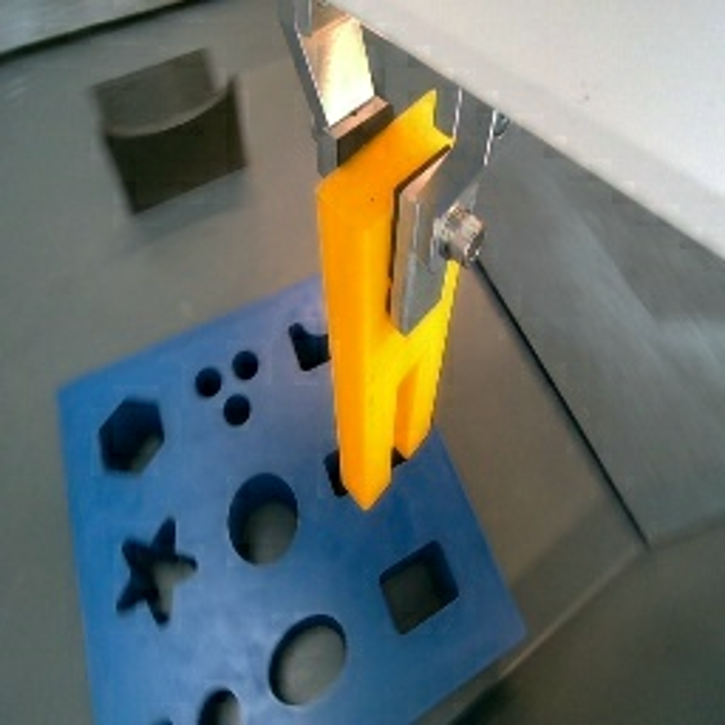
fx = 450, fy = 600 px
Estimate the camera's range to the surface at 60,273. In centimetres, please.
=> It's 39.1 centimetres away.
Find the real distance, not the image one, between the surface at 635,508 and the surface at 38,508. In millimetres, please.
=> Close to 440 millimetres.
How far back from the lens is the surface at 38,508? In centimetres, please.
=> The surface at 38,508 sits about 31.5 centimetres away.
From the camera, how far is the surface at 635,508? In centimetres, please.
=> Somewhere near 33.2 centimetres.
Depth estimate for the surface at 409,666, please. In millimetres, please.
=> Approximately 248 millimetres.
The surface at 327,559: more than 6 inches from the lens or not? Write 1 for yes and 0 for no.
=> 1
